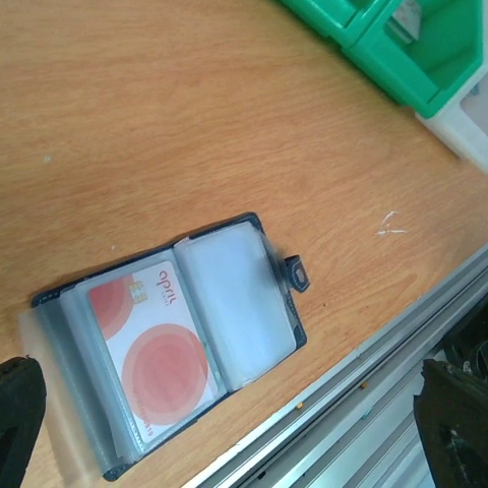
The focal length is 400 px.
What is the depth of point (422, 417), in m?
0.090
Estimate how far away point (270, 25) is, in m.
0.339
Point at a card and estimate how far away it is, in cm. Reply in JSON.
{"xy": [140, 309], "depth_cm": 21.9}
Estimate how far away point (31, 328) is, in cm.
19.7
